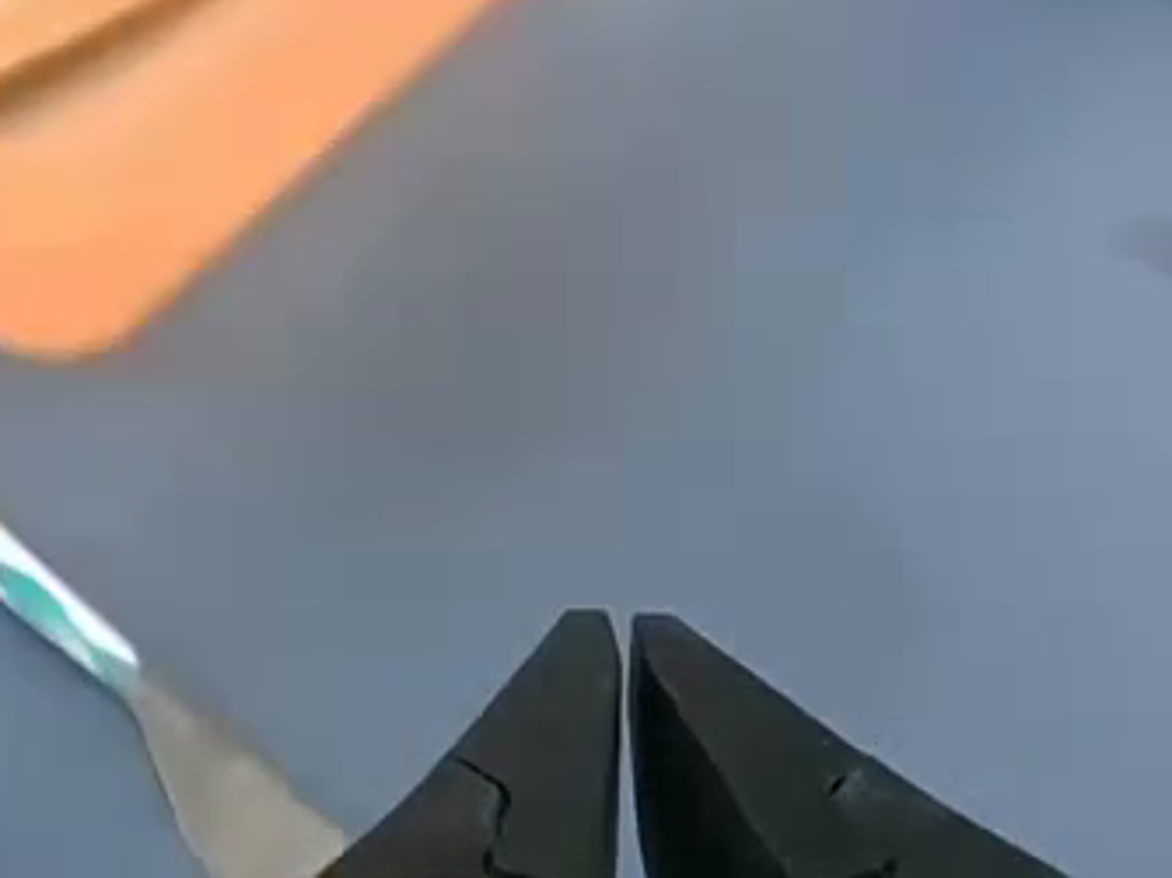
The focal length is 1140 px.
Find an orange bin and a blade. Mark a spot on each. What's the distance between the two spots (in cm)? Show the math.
Orange bin: pixel (40, 208), depth: about 19.8 cm
Blade: pixel (267, 841), depth: about 18.9 cm
Difference across the image: about 11.6 cm
Depth difference = 19.8 - 18.9 = 0.9 cm
Total distance = sqrt(difference across the image^2 + depth difference^2) = sqrt(11.6^2 + 0.9^2) = 11.6 cm
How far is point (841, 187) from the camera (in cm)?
32.6
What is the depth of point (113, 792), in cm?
18.8
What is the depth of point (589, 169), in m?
0.305
